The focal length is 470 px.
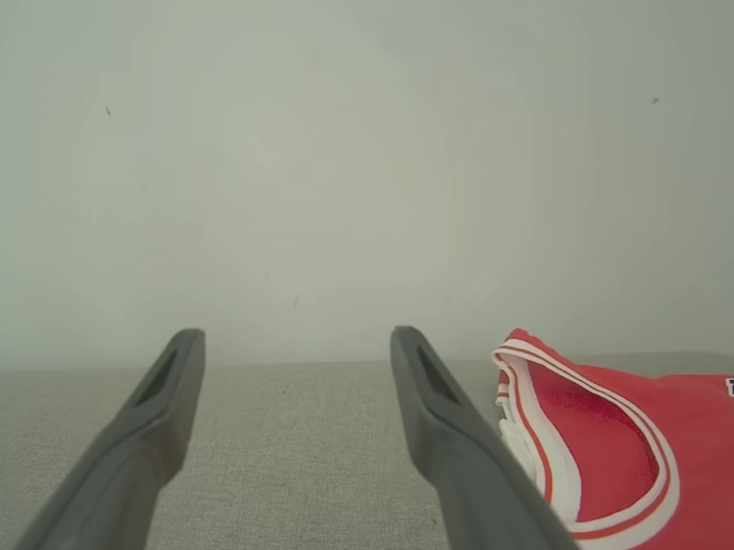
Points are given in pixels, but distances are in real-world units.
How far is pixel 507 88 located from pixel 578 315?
0.840 feet

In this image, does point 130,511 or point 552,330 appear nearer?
point 130,511

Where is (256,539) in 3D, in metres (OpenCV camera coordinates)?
(-0.057, 0.138, 0.234)

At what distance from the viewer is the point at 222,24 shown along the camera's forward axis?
44.2 cm

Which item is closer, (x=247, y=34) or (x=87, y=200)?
(x=247, y=34)

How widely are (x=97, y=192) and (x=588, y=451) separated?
52.2cm

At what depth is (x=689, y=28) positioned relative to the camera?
0.439m

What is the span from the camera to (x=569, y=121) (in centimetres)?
47.0

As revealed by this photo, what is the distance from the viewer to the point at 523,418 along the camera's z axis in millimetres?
294

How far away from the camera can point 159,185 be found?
0.499 metres

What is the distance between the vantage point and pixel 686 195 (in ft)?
1.618

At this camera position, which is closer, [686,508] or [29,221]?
[686,508]

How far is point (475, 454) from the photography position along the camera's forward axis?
76 mm

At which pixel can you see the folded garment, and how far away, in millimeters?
(716, 483), 236 millimeters

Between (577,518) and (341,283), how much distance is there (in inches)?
14.00

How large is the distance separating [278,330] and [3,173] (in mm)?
367

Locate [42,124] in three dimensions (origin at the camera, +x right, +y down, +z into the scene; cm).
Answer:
(-35.2, -16.5, 47.7)

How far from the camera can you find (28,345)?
0.577m
